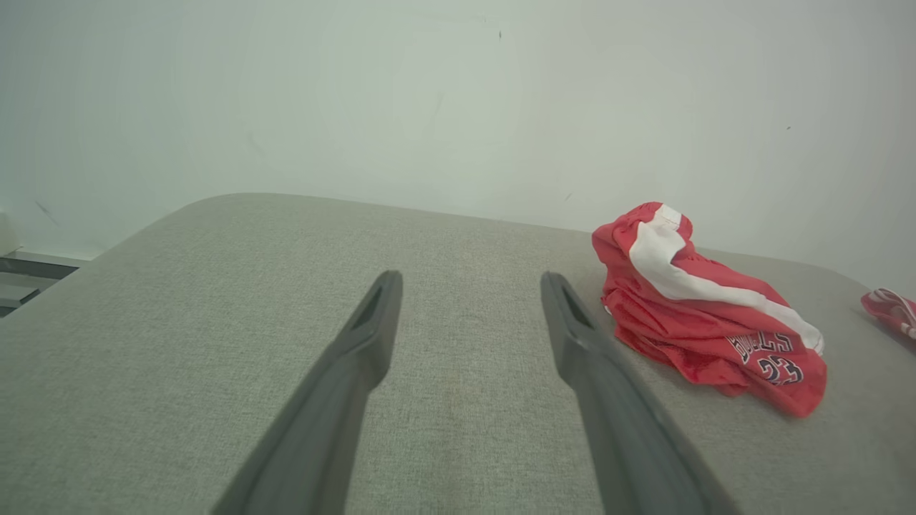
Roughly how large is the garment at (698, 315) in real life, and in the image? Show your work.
Physical size ≈ 20.5 cm
Edges: (595, 230), (813, 410)
Apparent size = √((813 - 595)² + (410 - 230)²) = 283 px
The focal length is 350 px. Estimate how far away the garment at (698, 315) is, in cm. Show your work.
Depth = focal length · physical size / apparent size = 350 · 20.5 / 283 = 25.4 cm
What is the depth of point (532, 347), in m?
0.265
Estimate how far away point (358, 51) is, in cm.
55.5
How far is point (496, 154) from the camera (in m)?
0.637
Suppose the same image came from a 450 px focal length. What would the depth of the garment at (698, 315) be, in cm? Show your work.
Depth = focal length · physical size / apparent size = 450 · 20.5 / 283 = 32.6 cm
